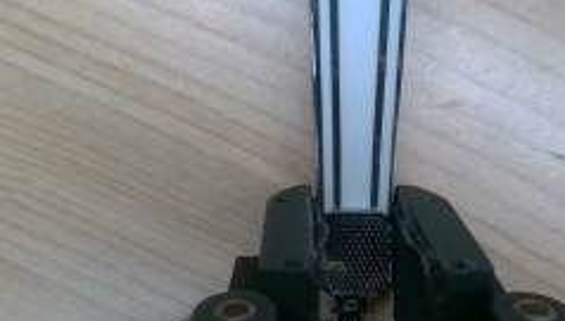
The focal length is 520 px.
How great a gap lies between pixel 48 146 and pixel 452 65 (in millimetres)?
90

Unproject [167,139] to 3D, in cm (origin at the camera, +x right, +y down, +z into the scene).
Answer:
(-2.5, -0.4, 11.5)

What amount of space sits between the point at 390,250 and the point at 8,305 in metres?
0.088

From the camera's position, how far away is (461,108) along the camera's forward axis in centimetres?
10.8

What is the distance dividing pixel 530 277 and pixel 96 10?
110 mm

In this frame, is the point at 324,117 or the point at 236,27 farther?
the point at 236,27

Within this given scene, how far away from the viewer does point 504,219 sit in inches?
4.23

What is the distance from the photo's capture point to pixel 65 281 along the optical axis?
0.117 meters

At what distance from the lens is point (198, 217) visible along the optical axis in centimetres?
11.4

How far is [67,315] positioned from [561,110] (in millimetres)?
117

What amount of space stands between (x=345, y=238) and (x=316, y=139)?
1.8 cm

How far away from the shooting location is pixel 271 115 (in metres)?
0.113

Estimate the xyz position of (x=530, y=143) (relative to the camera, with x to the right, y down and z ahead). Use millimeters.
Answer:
(53, -4, 107)

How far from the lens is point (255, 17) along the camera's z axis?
0.113 metres

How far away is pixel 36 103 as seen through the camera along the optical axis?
11.8 cm

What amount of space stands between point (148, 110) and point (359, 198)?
53 millimetres

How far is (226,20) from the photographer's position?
0.373ft

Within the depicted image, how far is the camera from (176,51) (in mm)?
115

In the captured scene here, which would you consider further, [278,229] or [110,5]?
[110,5]

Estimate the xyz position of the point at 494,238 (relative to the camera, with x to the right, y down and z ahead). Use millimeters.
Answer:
(46, 17, 108)

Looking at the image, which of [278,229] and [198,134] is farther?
[198,134]
